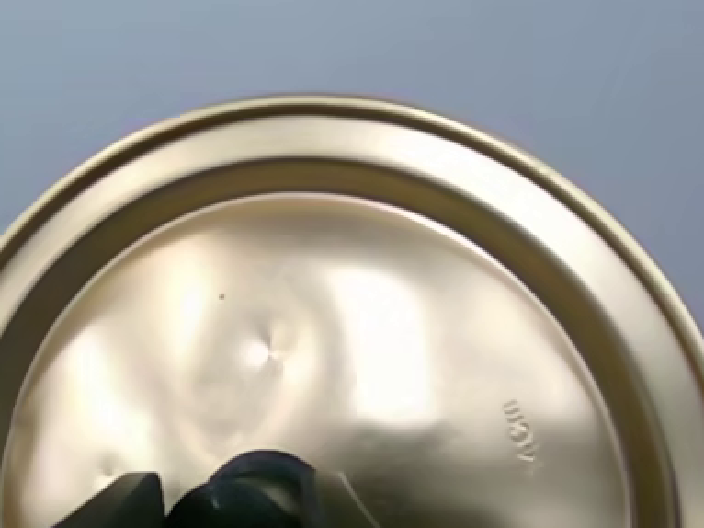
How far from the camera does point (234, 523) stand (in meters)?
0.115

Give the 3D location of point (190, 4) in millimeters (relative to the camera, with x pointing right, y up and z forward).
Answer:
(-75, 119, 334)

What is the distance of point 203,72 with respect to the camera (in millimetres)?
348

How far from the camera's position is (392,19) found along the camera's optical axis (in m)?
0.333

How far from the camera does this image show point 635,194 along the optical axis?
1.188ft

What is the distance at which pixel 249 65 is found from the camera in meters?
0.346

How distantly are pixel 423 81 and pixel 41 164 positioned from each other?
203 mm

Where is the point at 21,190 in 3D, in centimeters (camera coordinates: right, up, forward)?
(-18.0, 4.0, 38.2)

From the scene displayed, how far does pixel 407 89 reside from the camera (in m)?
0.346

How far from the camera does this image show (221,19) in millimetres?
336

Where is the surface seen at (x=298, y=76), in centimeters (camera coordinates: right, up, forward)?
(-2.6, 8.9, 34.7)

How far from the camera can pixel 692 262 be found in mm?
373

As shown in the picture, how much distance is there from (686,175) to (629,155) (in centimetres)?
2.9

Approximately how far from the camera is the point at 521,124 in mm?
350
